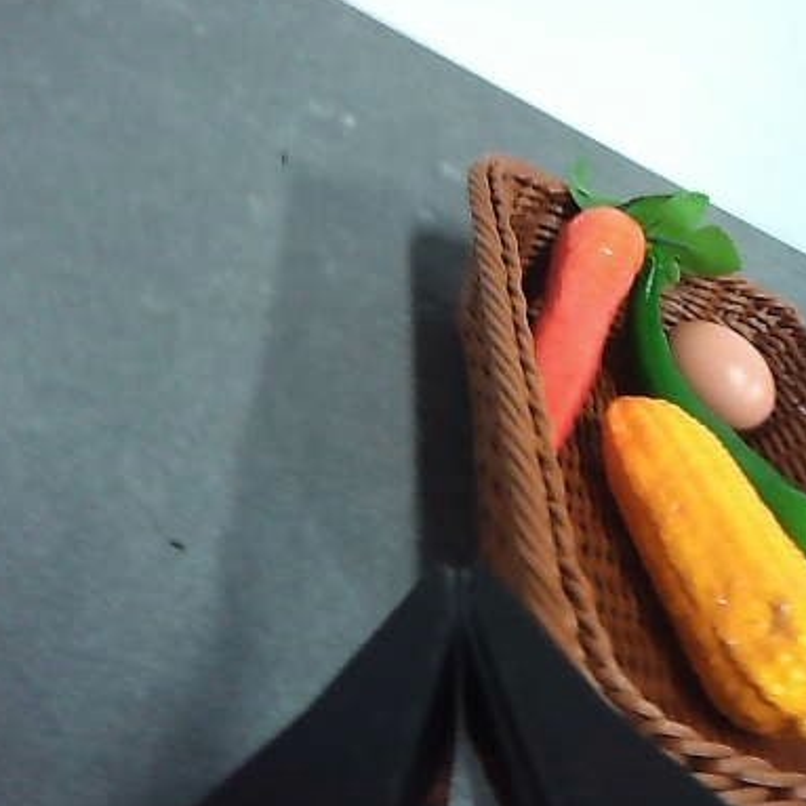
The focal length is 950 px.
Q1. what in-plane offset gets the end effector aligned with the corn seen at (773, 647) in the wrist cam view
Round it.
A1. Right 0.09 meters, down 0.11 meters.

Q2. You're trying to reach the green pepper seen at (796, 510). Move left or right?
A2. Right.

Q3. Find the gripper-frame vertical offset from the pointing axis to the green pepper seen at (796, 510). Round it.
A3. Down 0.11 meters.

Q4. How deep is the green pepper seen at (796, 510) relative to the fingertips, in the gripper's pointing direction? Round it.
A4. 0.22 meters.

